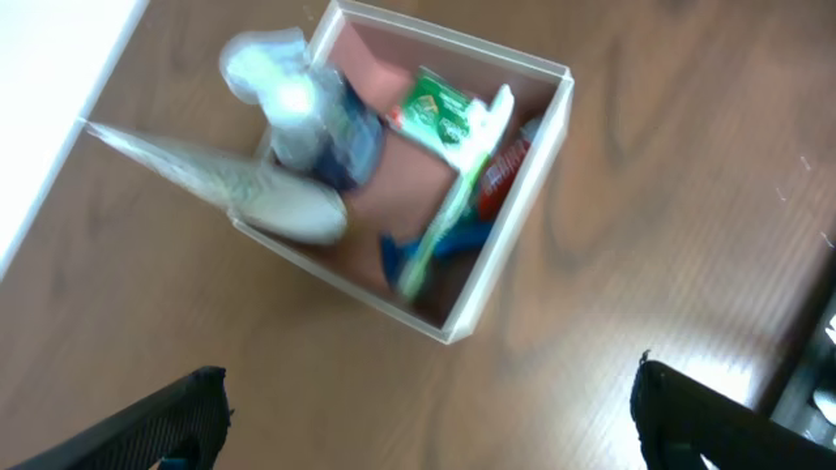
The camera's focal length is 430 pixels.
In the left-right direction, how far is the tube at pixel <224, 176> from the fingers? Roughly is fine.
10 centimetres to the left.

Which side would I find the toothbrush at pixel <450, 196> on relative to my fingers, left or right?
For the toothbrush at pixel <450, 196>, it's right.

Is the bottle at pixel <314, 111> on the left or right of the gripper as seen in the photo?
Left, that's it.

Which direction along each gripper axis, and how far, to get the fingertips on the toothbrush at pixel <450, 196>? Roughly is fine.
Move 3 centimetres to the right, 6 centimetres down and 28 centimetres forward.

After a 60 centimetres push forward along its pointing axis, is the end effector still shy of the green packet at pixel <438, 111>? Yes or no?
no

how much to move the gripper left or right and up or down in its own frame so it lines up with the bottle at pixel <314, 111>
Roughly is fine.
The alignment correction needed for the bottle at pixel <314, 111> in the gripper's own frame is 7 centimetres to the left and 2 centimetres up.

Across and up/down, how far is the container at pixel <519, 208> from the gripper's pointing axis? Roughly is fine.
To center the container at pixel <519, 208> on the tool axis, the gripper moves 7 centimetres to the right and 4 centimetres down.

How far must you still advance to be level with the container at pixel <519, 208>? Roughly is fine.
Around 20 centimetres to go.

